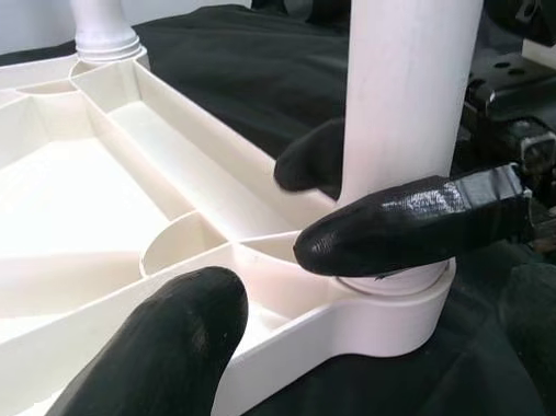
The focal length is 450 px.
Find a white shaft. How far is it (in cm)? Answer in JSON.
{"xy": [411, 46], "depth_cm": 11.8}
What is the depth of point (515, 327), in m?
0.090
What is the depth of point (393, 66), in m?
0.121
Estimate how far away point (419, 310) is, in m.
0.179
